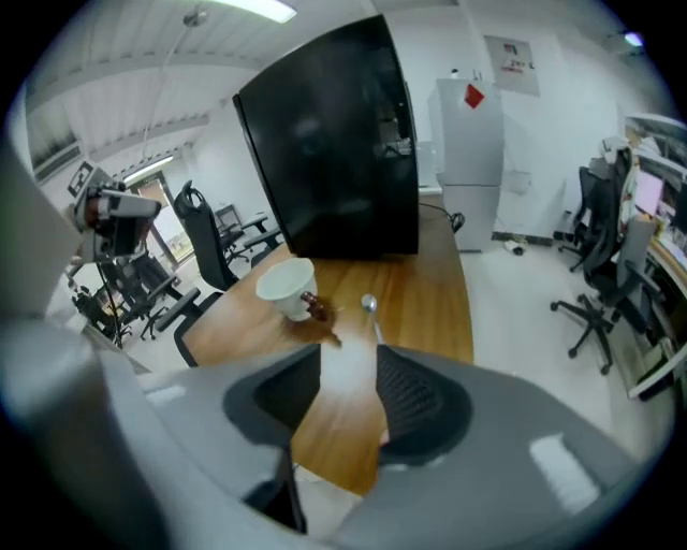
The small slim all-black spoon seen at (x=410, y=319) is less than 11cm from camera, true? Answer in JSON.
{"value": null}
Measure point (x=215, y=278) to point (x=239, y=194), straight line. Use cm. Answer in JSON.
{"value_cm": 277.4}
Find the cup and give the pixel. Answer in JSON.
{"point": [280, 285]}
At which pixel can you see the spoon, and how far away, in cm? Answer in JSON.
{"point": [371, 308], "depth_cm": 27.7}
